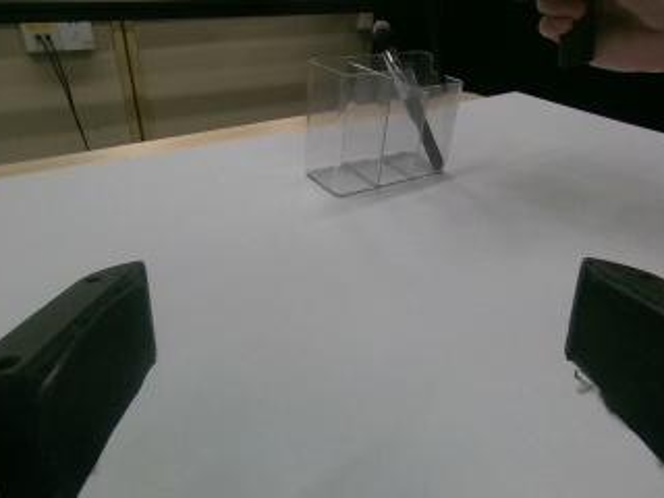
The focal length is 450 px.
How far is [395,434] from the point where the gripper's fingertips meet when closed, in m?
0.112

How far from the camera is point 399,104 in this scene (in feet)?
1.187

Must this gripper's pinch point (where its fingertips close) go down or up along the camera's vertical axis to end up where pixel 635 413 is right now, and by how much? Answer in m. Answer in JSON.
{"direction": "down", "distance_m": 0.021}

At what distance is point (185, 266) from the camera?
0.287m

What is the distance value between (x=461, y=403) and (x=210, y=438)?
0.377ft

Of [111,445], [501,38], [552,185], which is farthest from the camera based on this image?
[501,38]

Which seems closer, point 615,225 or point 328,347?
point 328,347

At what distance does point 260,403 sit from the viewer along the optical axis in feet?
0.670

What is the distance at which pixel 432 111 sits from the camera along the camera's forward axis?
1.263ft

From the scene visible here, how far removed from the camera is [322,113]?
36.6cm

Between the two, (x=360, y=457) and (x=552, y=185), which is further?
(x=552, y=185)

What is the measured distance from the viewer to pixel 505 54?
1209mm

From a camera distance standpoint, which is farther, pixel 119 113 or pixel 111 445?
pixel 119 113

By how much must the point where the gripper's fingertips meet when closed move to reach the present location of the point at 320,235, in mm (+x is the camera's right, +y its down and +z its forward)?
(-14, -17, 214)

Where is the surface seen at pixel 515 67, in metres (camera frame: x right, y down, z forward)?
(0.479, -0.475, 1.190)

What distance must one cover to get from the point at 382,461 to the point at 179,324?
128 mm

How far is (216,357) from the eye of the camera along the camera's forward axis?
225 millimetres

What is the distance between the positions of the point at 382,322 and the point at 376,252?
2.83 inches

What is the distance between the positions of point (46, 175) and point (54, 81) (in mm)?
1069

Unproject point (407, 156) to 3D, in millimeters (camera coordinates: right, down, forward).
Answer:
(66, -81, 399)

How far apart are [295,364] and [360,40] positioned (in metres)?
1.774

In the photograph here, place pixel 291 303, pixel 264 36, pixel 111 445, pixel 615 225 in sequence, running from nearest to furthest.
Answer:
1. pixel 111 445
2. pixel 291 303
3. pixel 615 225
4. pixel 264 36

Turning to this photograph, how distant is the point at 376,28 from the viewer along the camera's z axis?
39.4 centimetres

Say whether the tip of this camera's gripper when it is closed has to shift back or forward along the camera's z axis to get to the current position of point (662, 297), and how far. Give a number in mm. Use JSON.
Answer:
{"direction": "back", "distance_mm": 38}

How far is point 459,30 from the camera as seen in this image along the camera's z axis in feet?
4.302

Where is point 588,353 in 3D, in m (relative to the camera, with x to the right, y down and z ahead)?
(0.050, 0.020, 0.089)

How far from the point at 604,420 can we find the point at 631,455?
17 millimetres
